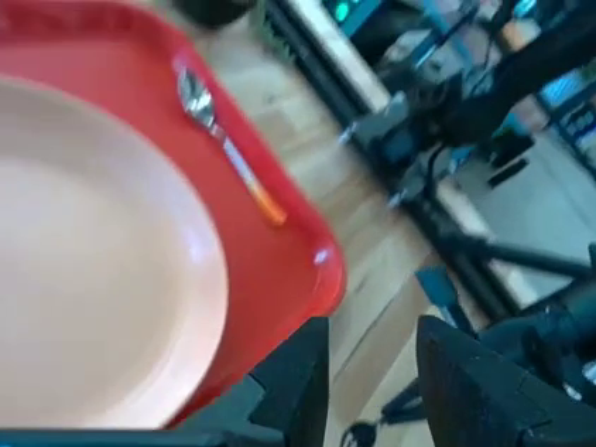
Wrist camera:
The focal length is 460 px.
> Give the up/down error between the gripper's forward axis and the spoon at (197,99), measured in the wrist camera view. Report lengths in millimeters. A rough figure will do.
up 49 mm
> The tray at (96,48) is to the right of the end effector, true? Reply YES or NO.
NO
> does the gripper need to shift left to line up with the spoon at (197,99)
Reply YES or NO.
YES
